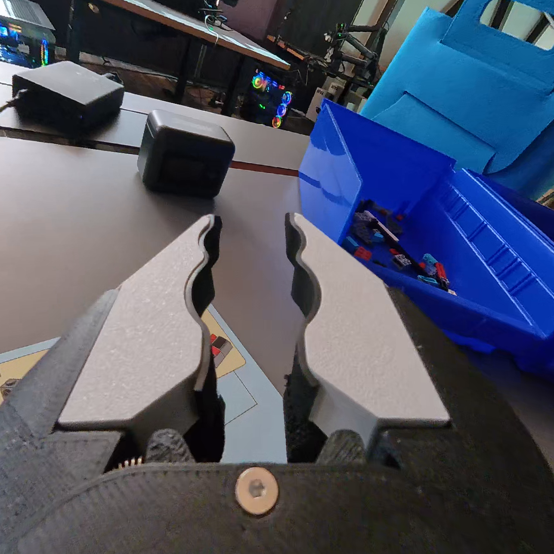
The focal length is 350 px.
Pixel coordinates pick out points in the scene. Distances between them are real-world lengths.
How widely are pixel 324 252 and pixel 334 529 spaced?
0.074m

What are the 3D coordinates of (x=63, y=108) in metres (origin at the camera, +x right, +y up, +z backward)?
(-0.206, 0.164, -0.311)

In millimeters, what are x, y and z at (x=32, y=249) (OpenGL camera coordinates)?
(-151, 18, -203)

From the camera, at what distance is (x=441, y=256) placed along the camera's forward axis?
449 mm

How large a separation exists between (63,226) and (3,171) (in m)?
0.070

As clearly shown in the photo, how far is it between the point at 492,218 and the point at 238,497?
437 mm

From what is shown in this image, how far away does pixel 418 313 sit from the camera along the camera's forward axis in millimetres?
89

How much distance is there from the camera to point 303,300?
10.9 cm

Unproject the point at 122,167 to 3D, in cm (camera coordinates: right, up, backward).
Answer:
(-14.6, 10.5, -31.2)

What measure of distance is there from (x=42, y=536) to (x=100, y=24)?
151.07 inches

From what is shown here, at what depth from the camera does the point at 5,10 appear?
1.441 meters

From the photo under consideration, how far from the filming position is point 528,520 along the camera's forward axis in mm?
55

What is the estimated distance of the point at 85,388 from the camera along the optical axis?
0.223 ft

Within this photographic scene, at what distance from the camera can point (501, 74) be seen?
0.494 metres

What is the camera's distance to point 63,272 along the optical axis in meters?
0.201

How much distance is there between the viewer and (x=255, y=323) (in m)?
0.243
